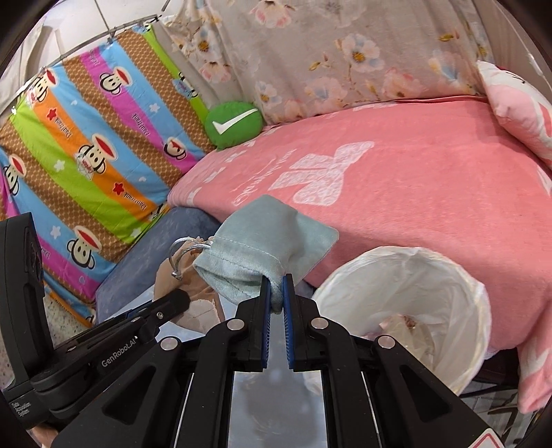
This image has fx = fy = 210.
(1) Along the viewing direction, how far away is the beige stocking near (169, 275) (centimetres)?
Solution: about 17.1 cm
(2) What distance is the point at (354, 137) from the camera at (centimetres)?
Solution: about 55.6 cm
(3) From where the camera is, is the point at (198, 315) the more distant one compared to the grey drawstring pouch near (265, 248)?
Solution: yes
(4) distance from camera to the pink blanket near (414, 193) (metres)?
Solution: about 0.313 m
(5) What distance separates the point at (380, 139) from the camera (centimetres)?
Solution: about 48.7 cm
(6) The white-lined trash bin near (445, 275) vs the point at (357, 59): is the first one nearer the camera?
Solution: yes
